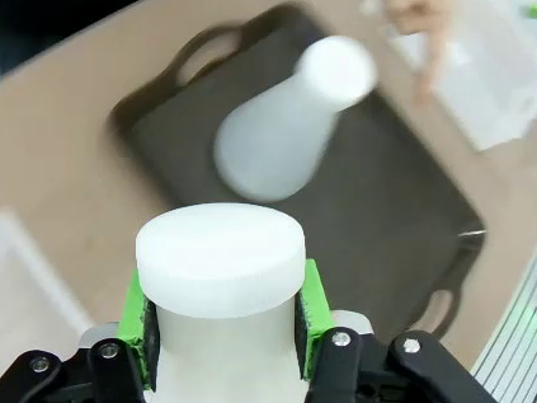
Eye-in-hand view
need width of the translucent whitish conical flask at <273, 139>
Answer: 7.1 cm
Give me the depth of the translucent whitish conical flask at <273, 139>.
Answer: 38.5 cm
